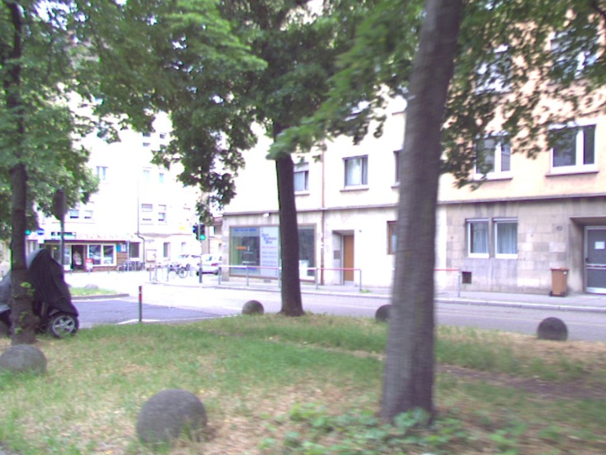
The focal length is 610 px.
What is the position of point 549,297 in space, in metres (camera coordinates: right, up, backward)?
(7.70, -2.11, -18.10)

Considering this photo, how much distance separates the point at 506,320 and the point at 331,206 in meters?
14.8

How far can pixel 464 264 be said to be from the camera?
21.5 m

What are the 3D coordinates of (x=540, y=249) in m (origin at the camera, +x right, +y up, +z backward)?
(7.76, -0.69, -19.10)

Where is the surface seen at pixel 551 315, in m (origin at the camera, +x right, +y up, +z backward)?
(6.03, -2.07, -14.10)

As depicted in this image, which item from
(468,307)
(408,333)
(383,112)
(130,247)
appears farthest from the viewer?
(130,247)

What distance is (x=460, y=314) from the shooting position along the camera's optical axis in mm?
14799

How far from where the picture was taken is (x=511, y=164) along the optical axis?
24.7 metres

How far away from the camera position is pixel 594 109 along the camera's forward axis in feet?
20.1

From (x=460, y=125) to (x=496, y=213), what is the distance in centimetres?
1264

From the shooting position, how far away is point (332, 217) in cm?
2718

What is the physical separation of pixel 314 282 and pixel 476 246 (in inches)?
343

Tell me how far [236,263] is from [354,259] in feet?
30.1

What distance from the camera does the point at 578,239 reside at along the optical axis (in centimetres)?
1843

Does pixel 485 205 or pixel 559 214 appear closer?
pixel 559 214

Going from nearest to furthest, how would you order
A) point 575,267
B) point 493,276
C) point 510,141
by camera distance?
point 510,141, point 575,267, point 493,276

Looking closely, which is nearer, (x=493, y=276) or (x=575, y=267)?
(x=575, y=267)

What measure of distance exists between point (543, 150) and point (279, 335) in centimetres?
1294

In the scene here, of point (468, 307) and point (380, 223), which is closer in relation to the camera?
point (468, 307)

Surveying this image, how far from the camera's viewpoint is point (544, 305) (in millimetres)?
16157

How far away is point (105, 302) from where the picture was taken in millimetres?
20548

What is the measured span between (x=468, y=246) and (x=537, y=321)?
344 inches

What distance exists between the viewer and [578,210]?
18.1 metres
